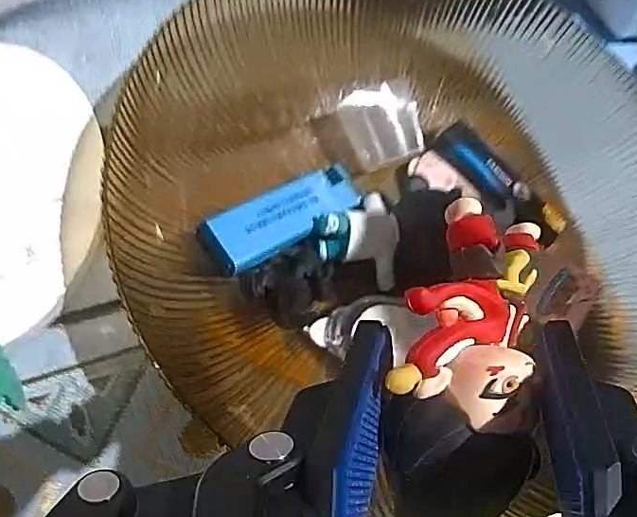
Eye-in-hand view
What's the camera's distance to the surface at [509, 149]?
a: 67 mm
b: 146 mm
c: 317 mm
c

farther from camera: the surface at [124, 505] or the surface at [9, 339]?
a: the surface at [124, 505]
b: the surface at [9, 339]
b

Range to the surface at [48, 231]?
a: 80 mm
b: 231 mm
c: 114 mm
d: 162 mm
b

